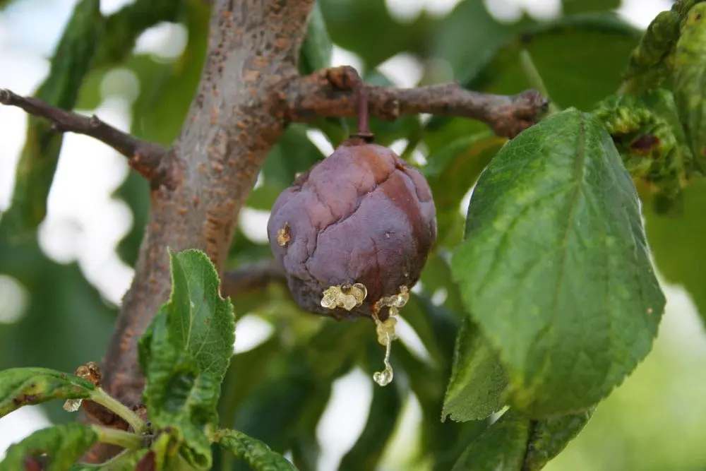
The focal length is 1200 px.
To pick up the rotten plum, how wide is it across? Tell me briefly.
Edge to edge, the rotten plum spans 31 mm.
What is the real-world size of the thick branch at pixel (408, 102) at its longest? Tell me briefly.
Taking its longest dimension, the thick branch at pixel (408, 102) measures about 56 mm.
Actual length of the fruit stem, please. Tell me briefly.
Along its longest axis, the fruit stem measures 15 mm.
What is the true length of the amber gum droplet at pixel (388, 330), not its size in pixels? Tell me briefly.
The physical length of the amber gum droplet at pixel (388, 330) comes to roughly 20 mm.
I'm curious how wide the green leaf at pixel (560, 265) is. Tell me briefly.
The green leaf at pixel (560, 265) measures 33 mm across.
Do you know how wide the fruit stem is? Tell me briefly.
The breadth of the fruit stem is about 2 mm.
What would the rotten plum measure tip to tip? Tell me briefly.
At full length, the rotten plum measures close to 45 mm.
